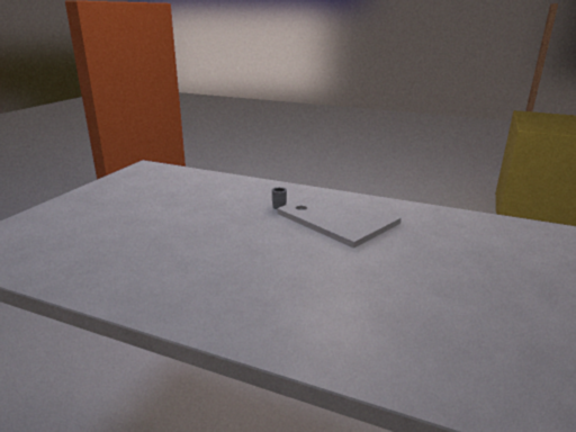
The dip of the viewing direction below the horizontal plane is 25°.
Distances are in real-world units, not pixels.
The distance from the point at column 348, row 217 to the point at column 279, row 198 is 15 centimetres.
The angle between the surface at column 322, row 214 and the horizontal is 0°.
